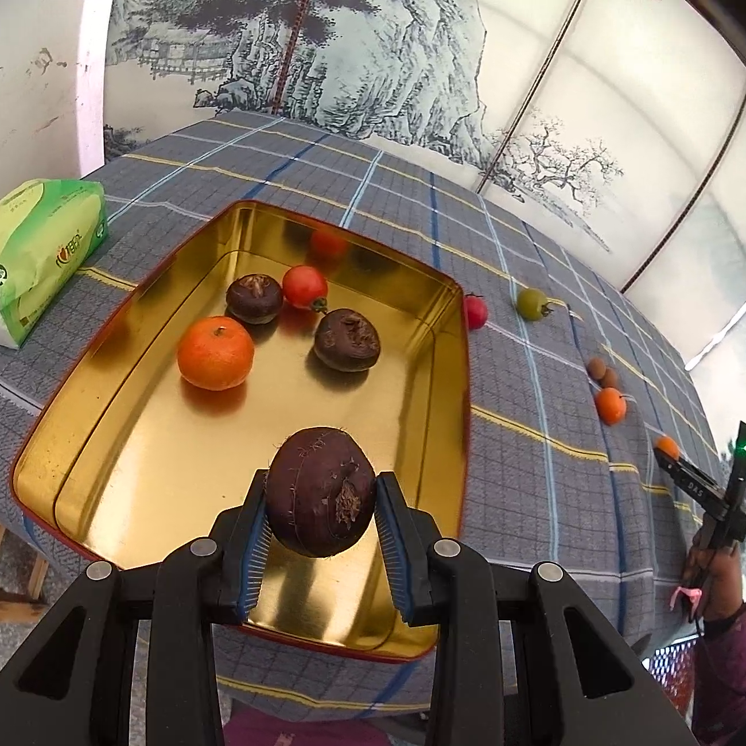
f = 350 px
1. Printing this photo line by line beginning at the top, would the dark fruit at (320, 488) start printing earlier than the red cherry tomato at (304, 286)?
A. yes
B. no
B. no
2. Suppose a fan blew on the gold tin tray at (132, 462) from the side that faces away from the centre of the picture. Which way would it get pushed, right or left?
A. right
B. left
A. right
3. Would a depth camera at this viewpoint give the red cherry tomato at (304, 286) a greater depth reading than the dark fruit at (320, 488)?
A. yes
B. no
A. yes
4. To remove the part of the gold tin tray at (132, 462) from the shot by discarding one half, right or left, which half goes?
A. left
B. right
A. left
